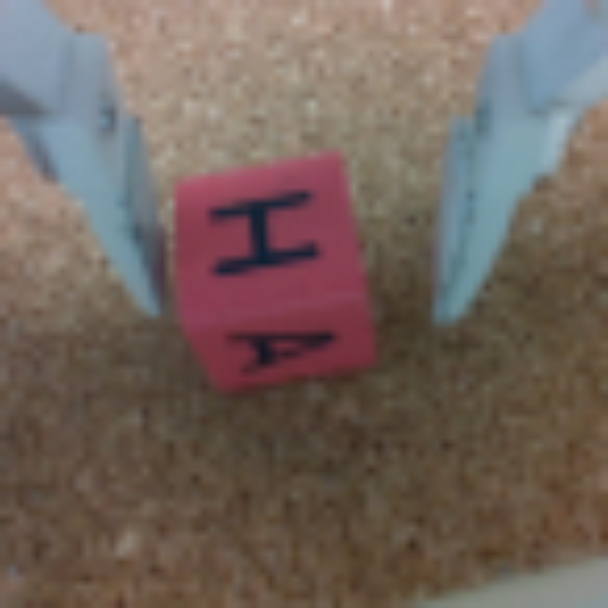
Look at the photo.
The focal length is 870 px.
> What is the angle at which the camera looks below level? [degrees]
About 62 deg.
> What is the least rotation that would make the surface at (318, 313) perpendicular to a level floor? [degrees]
About 1 deg.
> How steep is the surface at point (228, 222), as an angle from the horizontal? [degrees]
About 0 deg.
